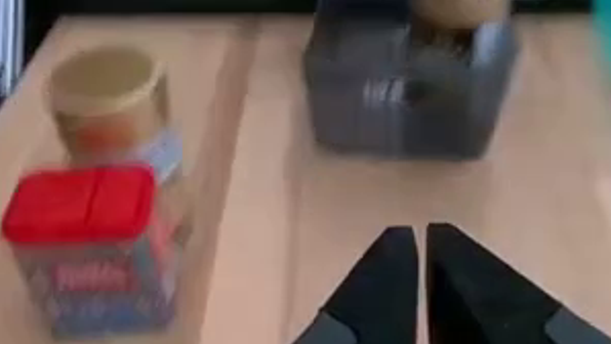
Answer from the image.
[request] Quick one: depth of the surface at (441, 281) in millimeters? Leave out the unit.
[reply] 84
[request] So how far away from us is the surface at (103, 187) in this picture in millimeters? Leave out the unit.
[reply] 319
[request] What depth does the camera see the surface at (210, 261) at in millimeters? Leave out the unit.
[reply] 390
